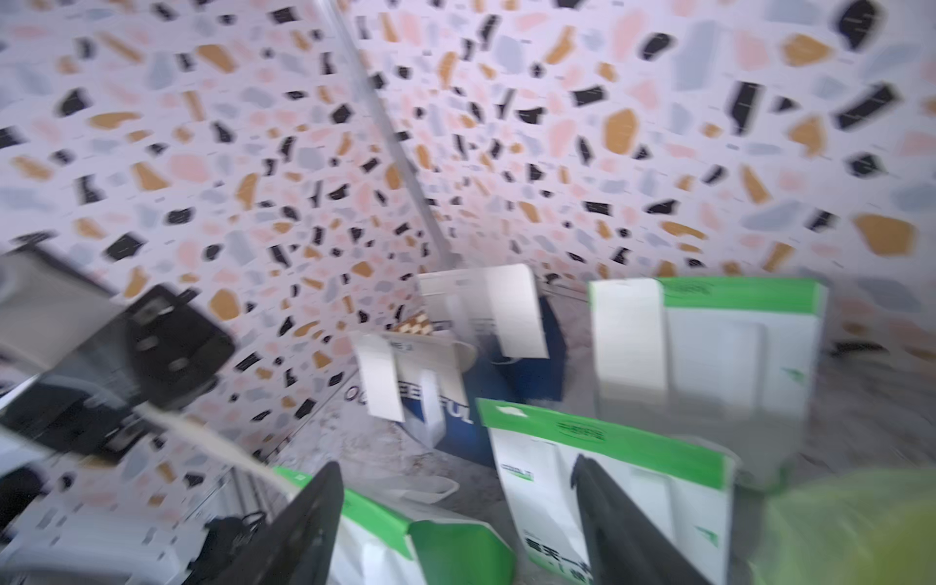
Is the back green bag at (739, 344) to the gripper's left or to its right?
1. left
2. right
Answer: 2.
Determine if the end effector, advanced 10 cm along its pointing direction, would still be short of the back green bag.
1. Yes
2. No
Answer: 1.
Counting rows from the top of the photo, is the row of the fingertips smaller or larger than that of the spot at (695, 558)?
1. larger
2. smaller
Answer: 2.
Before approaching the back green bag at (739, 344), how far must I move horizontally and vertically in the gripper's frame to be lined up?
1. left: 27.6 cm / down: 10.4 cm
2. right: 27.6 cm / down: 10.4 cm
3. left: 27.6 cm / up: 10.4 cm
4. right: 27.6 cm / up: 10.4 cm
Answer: 2.
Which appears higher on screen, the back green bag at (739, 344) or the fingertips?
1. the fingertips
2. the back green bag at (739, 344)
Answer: 2.
